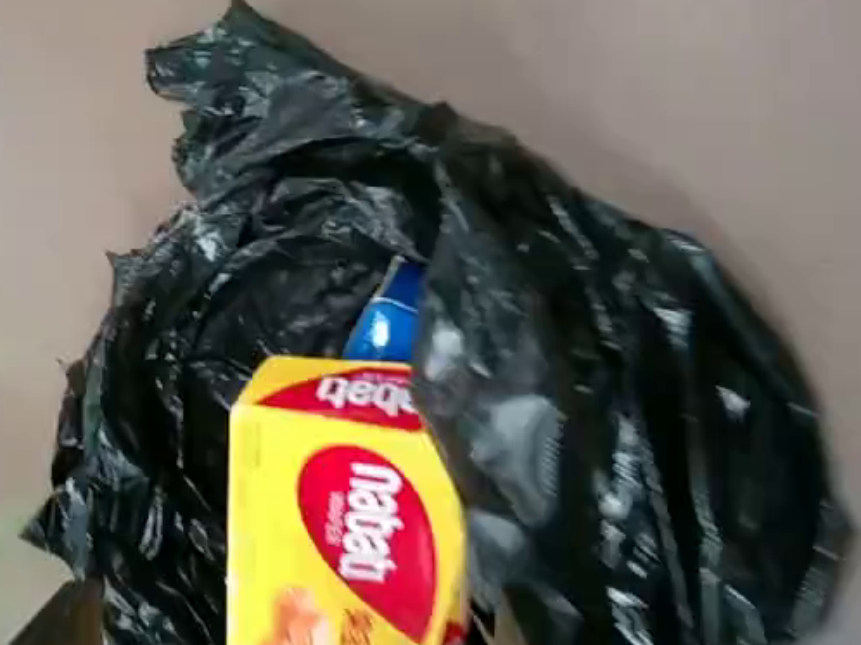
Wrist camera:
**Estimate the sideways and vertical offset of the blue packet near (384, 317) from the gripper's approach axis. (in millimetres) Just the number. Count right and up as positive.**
24, 60

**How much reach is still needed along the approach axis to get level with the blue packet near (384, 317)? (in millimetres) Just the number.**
107

